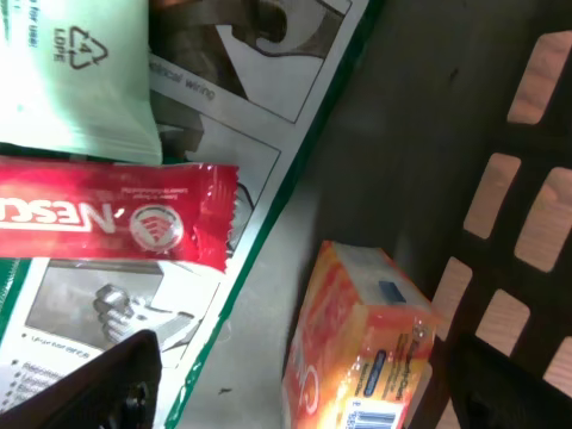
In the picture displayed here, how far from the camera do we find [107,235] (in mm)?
119

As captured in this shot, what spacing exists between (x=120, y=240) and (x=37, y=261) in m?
0.036

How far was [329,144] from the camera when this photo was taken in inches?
5.28

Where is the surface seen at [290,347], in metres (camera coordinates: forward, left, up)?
(0.161, -0.002, -0.055)

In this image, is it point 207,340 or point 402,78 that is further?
point 207,340

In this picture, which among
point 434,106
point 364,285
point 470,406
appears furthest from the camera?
point 434,106

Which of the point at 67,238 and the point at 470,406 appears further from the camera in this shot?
the point at 67,238

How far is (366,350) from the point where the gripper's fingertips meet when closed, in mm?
21

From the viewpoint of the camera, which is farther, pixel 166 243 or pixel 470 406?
pixel 166 243

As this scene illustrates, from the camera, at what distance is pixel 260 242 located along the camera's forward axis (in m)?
0.140

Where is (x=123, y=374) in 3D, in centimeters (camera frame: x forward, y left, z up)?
(8.1, 3.4, -3.3)

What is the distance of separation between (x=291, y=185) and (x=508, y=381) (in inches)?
3.49

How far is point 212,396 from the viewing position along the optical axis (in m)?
0.162

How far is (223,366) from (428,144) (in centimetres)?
11.9

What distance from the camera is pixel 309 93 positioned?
127mm

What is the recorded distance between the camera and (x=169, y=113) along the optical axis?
0.402 ft

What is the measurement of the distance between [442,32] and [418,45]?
10 millimetres

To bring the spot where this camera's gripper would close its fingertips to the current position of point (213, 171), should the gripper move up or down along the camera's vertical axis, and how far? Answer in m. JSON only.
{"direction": "up", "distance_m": 0.047}

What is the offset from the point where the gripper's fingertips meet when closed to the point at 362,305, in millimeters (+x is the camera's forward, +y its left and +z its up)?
(9, -18, 9)

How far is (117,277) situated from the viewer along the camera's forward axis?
13.6 cm

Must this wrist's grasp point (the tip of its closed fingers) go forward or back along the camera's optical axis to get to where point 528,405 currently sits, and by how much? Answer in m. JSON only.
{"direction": "back", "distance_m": 0.034}

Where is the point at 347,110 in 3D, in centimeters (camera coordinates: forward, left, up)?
(13.1, -2.1, 3.5)

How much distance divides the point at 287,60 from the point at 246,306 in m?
0.091

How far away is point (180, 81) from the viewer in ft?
0.394

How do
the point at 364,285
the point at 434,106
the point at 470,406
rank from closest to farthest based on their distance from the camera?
the point at 470,406 → the point at 364,285 → the point at 434,106

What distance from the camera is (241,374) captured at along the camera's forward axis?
6.37 inches

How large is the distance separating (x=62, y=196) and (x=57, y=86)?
0.030 meters
